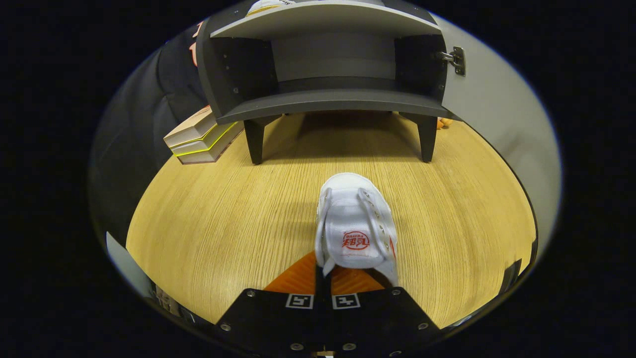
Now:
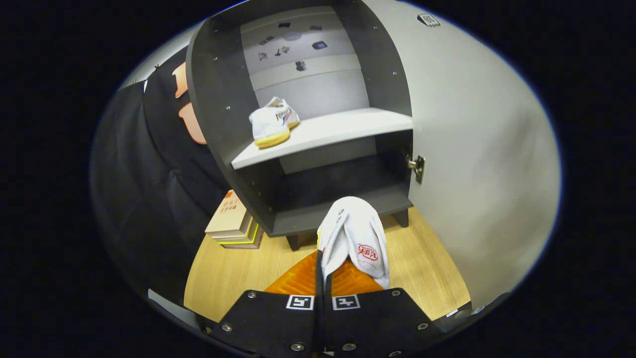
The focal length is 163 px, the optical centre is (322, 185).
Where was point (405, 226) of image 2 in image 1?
[426, 162]
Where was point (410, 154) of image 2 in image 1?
[442, 50]
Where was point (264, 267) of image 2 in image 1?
[209, 185]
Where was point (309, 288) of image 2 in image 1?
on the gripper
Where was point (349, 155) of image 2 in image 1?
[362, 69]
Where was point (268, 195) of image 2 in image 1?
[239, 76]
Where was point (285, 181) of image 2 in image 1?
[274, 83]
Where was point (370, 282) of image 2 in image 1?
on the gripper
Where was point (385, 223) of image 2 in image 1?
[397, 149]
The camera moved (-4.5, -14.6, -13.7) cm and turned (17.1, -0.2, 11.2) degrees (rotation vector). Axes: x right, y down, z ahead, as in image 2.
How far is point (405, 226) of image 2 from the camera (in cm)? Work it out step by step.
Match in image 1: (426, 162)
Lens distortion: too large to triangulate
Depth ≈ 40.1 cm
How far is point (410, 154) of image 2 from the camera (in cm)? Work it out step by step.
Match in image 1: (442, 50)
Lens distortion: too large to triangulate
Depth ≈ 29.0 cm
